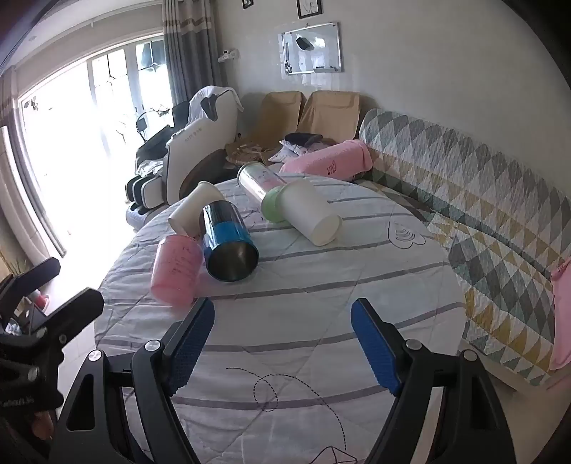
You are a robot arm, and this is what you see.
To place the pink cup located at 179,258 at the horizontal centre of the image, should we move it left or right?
right

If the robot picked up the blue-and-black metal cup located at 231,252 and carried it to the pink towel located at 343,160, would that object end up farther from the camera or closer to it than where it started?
farther

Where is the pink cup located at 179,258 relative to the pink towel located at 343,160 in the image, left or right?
left

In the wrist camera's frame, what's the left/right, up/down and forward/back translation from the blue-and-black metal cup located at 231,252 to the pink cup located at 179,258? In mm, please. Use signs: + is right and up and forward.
(-56, -7, -23)

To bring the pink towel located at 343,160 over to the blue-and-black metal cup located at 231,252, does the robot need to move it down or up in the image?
down

